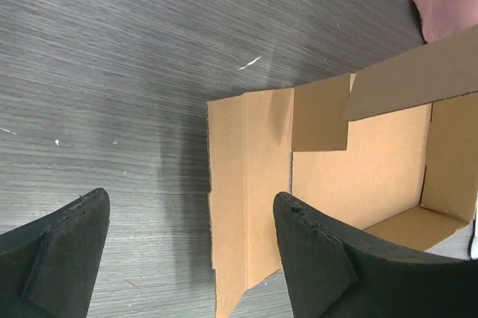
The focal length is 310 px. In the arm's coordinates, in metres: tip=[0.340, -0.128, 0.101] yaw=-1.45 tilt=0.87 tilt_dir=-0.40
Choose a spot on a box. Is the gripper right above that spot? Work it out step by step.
Box: at (364, 140)
Where the gripper would land: (131, 168)
Gap right in the image ≈ 0.270 m
Gap up in the image ≈ 0.009 m
Image right, in the arm's axes = (cos(yaw), sin(yaw)) = (cos(-1.45), sin(-1.45)) = (0.121, -0.993)
Image up, in the arm's axes = (-sin(yaw), cos(yaw)) = (0.993, 0.121)
Move = gap right · image right + gap up · image up = 0.270 · (0.121, -0.993) + 0.009 · (0.993, 0.121) = (0.042, -0.267) m
Target = tip + move = (0.340, -0.128) + (0.042, -0.267) = (0.382, -0.395) m
Length of the move = √(0.042² + (-0.267)²) = 0.270 m
Lined up (within 0.02 m)? 0.270 ≥ 0.02, so no
